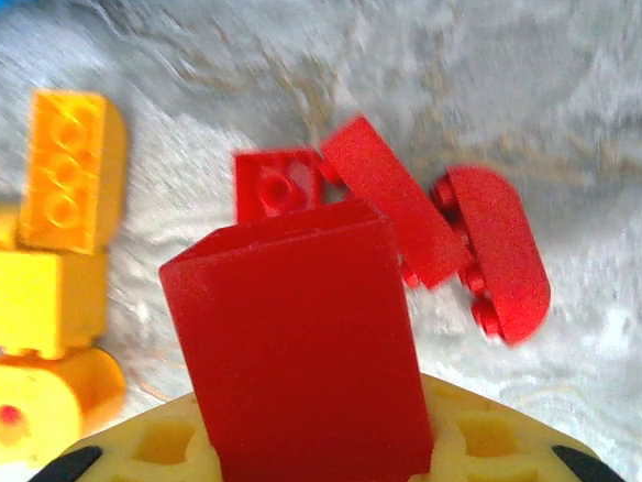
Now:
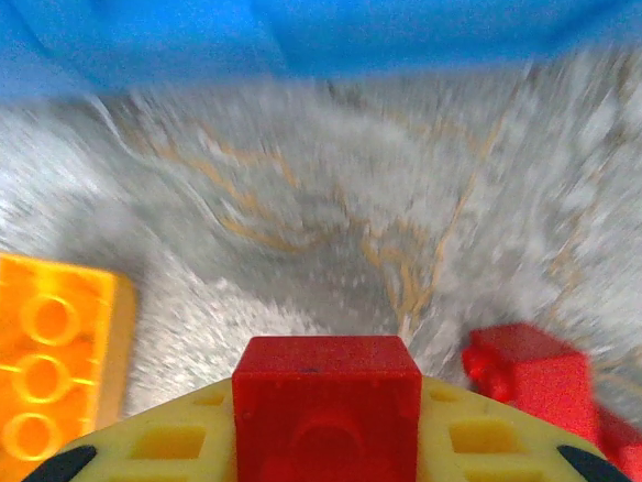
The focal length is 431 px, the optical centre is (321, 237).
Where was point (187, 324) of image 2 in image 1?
[164, 151]
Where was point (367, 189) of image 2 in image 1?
[279, 37]
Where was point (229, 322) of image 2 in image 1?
[191, 145]
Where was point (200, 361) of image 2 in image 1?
[174, 176]
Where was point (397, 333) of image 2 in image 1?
[309, 142]
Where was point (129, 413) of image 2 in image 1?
[128, 217]
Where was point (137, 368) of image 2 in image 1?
[132, 183]
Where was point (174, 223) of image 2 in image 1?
[150, 80]
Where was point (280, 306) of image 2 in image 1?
[225, 129]
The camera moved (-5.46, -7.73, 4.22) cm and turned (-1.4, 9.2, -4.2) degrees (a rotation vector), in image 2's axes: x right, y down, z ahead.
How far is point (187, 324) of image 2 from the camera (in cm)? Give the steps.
Same point in image 1: (164, 151)
Lens distortion: small
Corrected for the turn = (164, 151) rotated by (1.4, -9.2, 4.2) degrees = (87, 118)
Shift in y = 118 - 324 = -206 px
Pixels from centre = 118 - 237 = -119 px
Depth = (focal length × move down - pixels from centre × move ahead) / shift = (431 × (-7.73) - (-119) × 4.22) / (-206) = (-3331.63 - (-502.18)) / (-206) = -2829.45 / (-206) = 13.7 cm
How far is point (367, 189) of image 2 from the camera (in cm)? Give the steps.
Same point in image 1: (279, 37)
Lens distortion: small
Corrected for the turn = (279, 37) rotated by (1.4, -9.2, 4.2) degrees = (222, 13)
Shift in y = 13 - 189 = -176 px
Pixels from centre = 13 - 237 = -224 px
Depth = (focal length × move down - pixels from centre × move ahead) / shift = (431 × (-7.73) - (-224) × 4.22) / (-176) = (-3331.63 - (-945.28)) / (-176) = -2386.35 / (-176) = 13.6 cm
